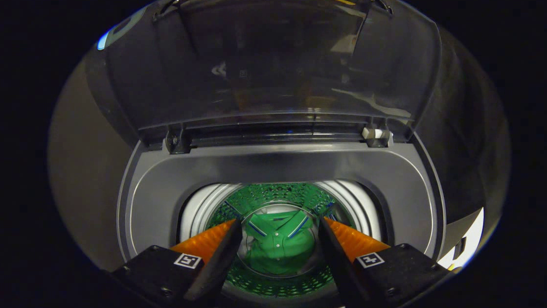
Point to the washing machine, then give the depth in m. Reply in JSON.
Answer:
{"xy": [160, 197], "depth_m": 0.153}

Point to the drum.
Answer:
(278, 195)

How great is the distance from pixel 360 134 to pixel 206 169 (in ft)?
0.579

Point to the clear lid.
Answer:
(278, 66)

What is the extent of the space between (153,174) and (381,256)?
0.220 meters

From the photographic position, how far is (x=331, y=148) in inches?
5.73

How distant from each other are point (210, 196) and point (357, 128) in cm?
20.6

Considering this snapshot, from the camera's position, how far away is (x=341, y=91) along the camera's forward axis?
130 mm

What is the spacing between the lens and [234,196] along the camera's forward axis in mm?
195

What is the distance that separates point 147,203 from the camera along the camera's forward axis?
0.134 meters

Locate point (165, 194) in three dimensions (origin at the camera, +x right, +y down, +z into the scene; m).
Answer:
(-0.135, 0.054, 0.158)

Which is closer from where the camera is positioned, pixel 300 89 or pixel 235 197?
pixel 300 89

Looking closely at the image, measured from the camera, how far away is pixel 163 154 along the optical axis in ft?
0.494

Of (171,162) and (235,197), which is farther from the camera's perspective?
(235,197)

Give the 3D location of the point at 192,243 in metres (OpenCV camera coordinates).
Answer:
(-0.064, 0.078, 0.093)

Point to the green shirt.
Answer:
(278,244)

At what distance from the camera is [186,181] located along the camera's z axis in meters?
0.174

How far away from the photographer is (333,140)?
0.511 ft

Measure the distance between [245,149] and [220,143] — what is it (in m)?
0.035

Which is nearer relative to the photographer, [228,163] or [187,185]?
[228,163]

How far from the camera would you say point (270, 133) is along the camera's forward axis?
0.551ft
